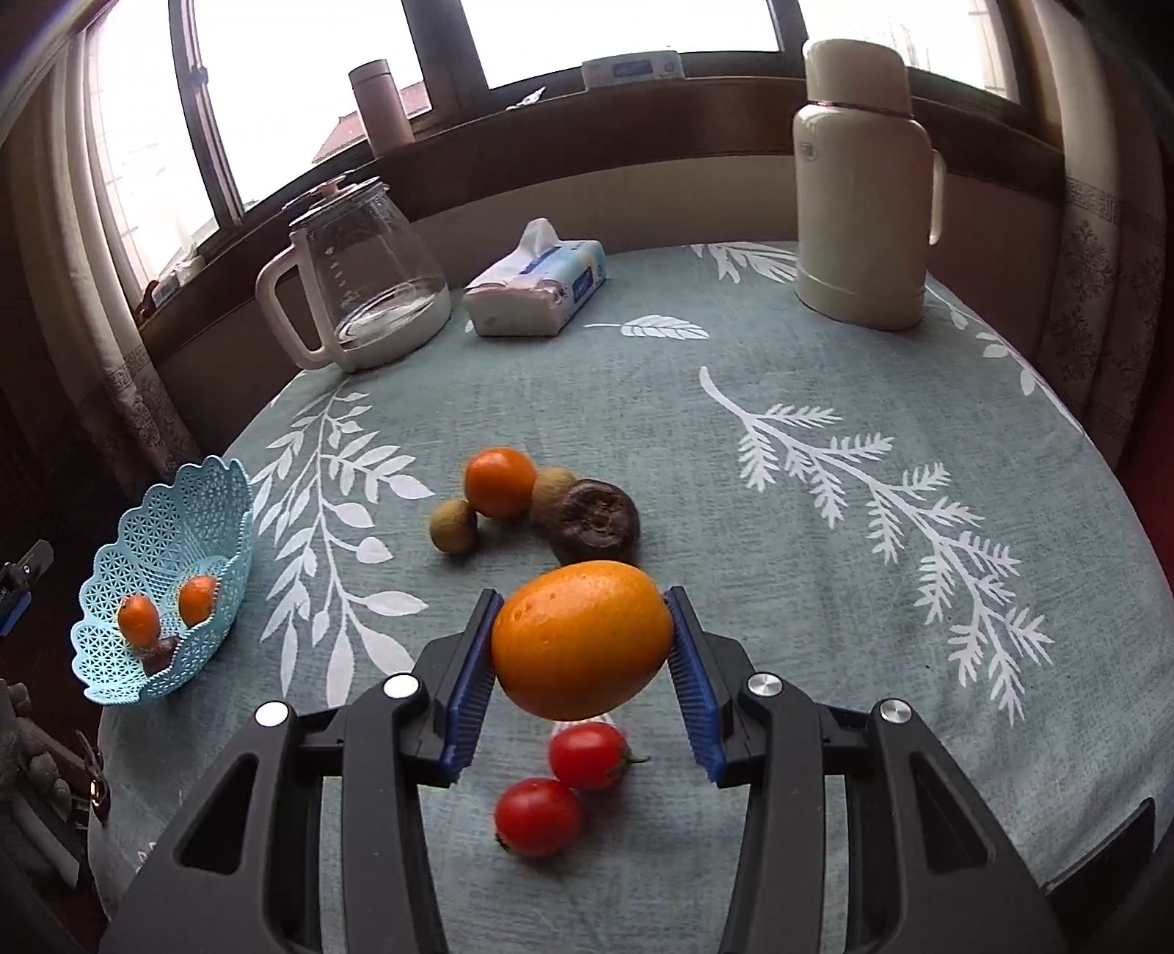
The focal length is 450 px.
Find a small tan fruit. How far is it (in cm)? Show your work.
Location: (454, 521)
Edge pixels: (453, 500), (453, 554)
Size in pixels = 554 - 500 = 54 px
Actual size: about 2.8 cm
Distance = focal length * actual size / size in pixels = 450 * 2.8 / 54 = 23.3 cm
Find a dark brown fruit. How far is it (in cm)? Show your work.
Location: (596, 521)
Edge pixels: (551, 523), (638, 516)
Size in pixels = sqrt((638 - 551)^2 + (523 - 516)^2) = 87 px
Actual size: about 3.9 cm
Distance = focal length * actual size / size in pixels = 450 * 3.9 / 87 = 20.2 cm
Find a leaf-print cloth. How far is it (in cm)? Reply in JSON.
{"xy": [894, 514], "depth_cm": 18.5}
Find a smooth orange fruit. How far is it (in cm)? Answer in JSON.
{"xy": [585, 634], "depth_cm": 9.1}
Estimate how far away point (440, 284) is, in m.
0.45
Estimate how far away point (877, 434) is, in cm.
22.2
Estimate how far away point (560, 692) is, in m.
0.09
